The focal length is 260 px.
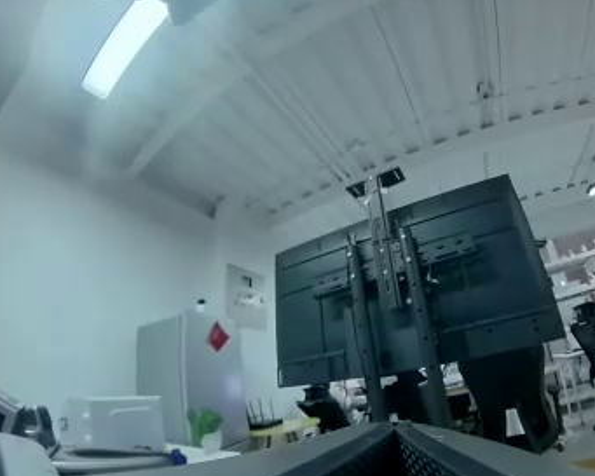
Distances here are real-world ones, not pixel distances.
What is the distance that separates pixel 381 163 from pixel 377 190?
73.94 inches

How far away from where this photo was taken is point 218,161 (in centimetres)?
294.0

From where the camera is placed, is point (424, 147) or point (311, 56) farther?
point (424, 147)

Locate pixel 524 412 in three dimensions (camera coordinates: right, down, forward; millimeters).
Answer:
(1317, 1066, 972)

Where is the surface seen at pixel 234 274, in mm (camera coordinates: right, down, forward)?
(-695, 385, 3029)

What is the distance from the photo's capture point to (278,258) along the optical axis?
5.514 ft

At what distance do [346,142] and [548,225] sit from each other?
380.7 centimetres

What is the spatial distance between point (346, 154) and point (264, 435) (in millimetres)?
2804

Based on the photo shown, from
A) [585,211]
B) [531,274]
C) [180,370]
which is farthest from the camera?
[585,211]

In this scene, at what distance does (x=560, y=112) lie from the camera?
179.4 cm

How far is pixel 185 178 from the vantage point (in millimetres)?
3137

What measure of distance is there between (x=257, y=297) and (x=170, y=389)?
1.482 meters

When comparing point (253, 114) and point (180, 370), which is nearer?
point (180, 370)

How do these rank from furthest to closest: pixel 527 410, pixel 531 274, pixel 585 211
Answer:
pixel 585 211 > pixel 527 410 > pixel 531 274

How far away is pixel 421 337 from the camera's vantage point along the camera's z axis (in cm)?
79.2

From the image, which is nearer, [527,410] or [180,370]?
[527,410]

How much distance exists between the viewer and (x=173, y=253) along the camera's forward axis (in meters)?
2.794

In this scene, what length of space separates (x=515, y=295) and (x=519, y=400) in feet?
3.218

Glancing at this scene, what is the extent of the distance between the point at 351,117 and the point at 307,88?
0.492 meters

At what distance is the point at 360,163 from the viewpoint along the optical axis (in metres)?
2.933

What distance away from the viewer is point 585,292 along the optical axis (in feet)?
7.119

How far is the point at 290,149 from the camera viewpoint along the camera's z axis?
280.0 cm

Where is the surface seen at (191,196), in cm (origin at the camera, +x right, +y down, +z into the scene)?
(-124.3, -49.6, 326.3)
